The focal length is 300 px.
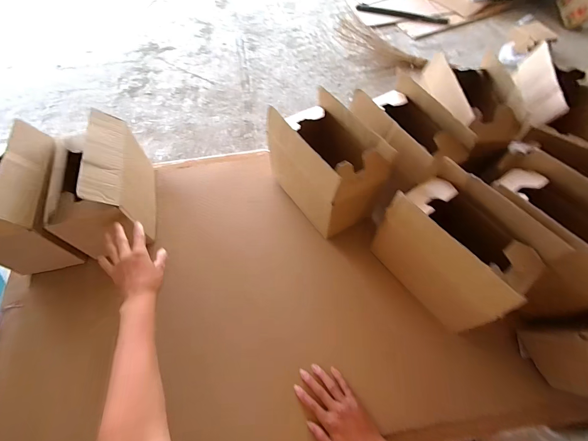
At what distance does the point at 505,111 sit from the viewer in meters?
0.595

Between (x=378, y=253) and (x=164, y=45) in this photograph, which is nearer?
(x=378, y=253)

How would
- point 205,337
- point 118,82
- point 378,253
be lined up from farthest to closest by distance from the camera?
point 118,82 → point 205,337 → point 378,253

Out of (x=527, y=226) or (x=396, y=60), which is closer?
(x=527, y=226)

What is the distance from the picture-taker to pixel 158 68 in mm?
2175

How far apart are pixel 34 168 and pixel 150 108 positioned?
1615mm

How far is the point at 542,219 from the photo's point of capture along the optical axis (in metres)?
0.432

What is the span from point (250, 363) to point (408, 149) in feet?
1.965

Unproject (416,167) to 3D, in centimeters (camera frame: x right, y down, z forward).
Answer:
(22.6, -9.7, 54.7)

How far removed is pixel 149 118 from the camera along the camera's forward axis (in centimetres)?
192.7

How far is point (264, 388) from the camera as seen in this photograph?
0.711m

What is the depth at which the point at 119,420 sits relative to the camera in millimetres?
331

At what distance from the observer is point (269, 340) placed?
2.428ft

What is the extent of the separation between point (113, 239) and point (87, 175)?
12.5 cm

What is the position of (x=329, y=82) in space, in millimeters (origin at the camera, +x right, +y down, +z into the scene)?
(257, -986, 2118)

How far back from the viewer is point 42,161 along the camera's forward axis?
57.7 cm

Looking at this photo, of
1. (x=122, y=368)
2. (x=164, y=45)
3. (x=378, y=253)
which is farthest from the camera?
(x=164, y=45)

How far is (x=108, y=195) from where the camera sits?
0.540m

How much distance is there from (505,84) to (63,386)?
3.500ft

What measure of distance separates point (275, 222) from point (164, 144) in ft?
4.609

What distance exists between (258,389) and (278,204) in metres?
0.449

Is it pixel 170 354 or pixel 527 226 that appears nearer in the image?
pixel 527 226

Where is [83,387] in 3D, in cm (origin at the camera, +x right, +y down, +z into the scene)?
(-41.0, 32.5, 57.5)
